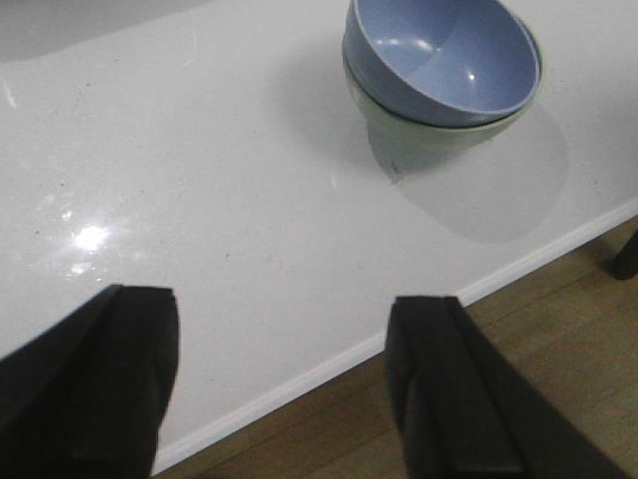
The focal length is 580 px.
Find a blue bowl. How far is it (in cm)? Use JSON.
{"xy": [435, 49], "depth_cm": 44.7}
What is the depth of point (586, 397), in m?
1.058
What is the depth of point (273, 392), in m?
0.329
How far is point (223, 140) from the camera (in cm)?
42.4
